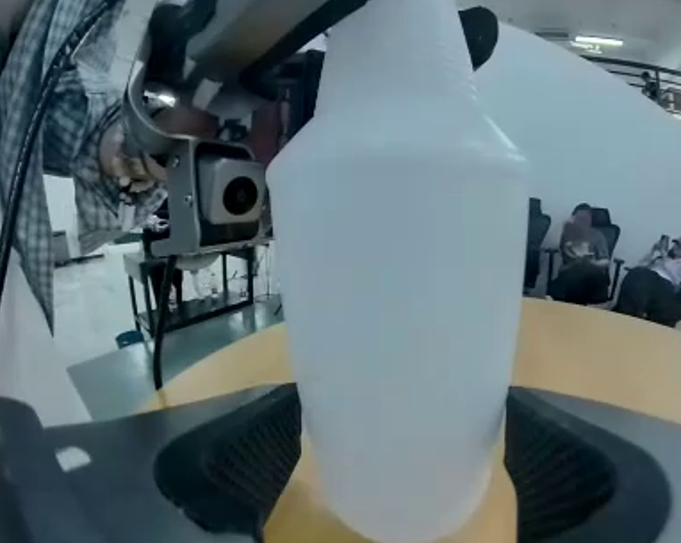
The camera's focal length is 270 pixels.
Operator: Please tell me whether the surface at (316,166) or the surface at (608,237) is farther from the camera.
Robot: the surface at (608,237)
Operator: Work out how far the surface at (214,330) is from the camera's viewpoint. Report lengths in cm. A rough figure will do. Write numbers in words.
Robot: one hundred ninety-two centimetres
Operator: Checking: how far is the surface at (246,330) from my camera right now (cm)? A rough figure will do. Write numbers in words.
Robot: one hundred ninety-four centimetres
